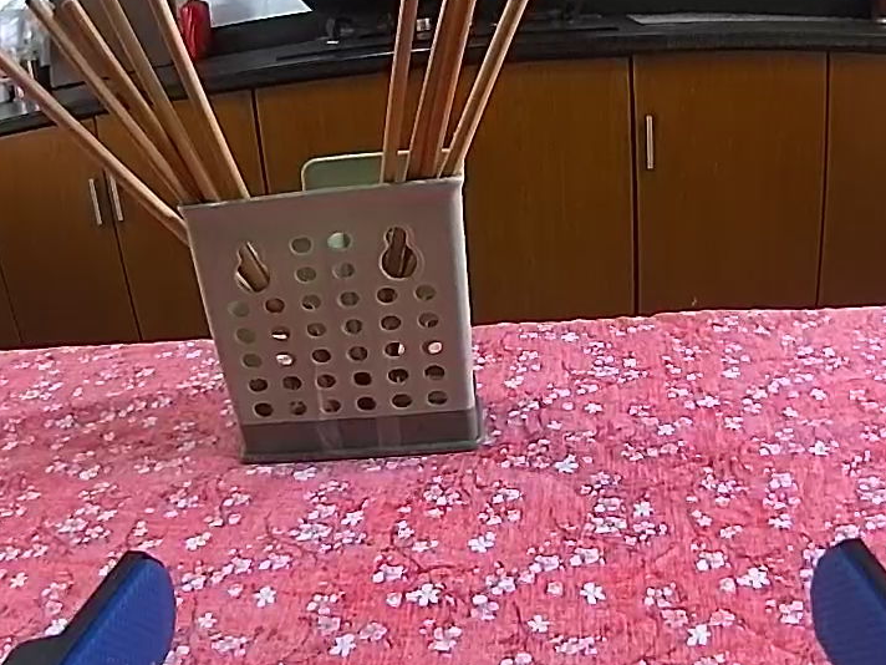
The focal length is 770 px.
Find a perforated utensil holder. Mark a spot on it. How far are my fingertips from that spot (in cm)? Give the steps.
Where the fingertips would meet: at (501, 544), depth ≈ 12.9 cm
Perforated utensil holder: at (347, 358), depth ≈ 36.6 cm
Forward = object depth − fingertip depth = 36.6 − 12.9 = 23.7 cm
Right of the fingertips ≈ -7.2 cm
Down from the fingertips ≈ -2.4 cm
Total distance = √(forward² + right² + down²) = √(23.7² + (-7.2)² + (-2.4)²) = 24.9 cm
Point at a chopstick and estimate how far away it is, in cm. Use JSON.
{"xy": [451, 31], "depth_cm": 28.4}
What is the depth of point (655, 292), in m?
1.61
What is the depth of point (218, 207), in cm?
32.7
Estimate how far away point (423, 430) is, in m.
0.39
